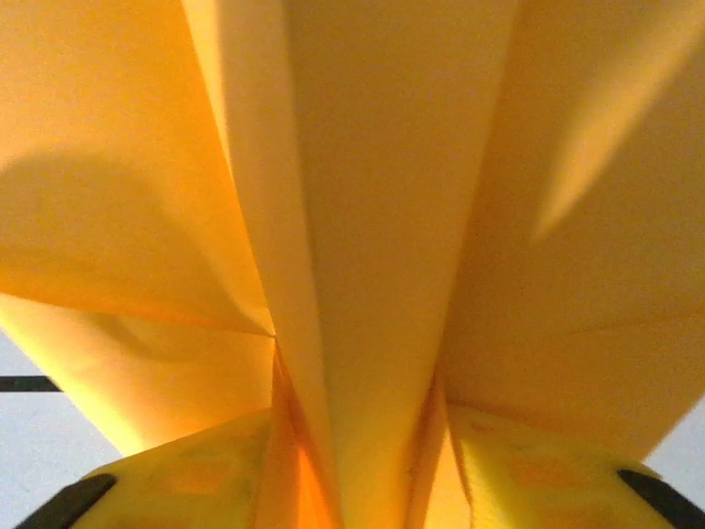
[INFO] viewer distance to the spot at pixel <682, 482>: 0.091 m
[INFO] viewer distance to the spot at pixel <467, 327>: 0.086 m
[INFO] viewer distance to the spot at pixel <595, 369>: 0.088 m
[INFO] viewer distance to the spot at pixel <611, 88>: 0.075 m
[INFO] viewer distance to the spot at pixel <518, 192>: 0.080 m
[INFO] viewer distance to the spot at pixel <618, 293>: 0.085 m
